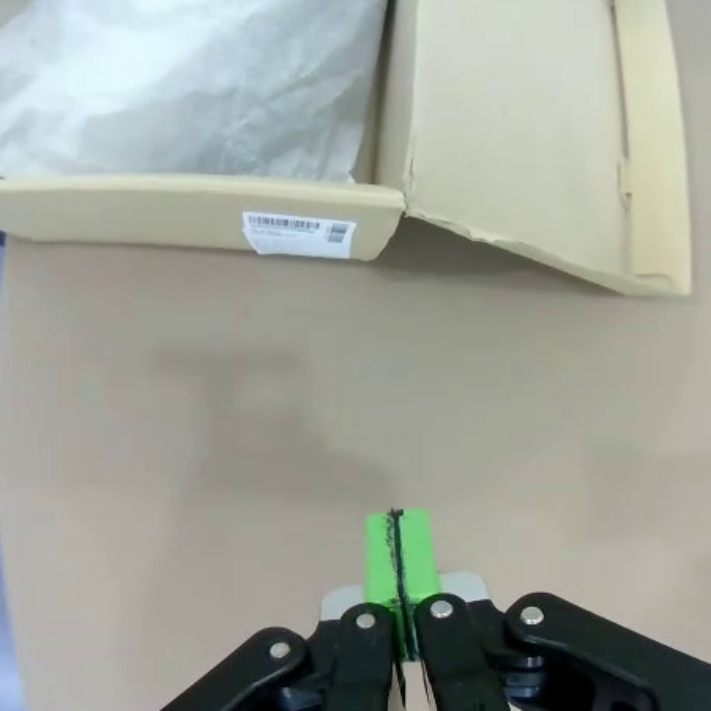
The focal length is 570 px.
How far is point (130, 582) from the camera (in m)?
0.319
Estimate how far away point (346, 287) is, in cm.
33.6
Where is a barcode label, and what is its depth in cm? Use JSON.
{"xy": [298, 232], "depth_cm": 25.7}
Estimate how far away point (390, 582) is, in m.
0.123
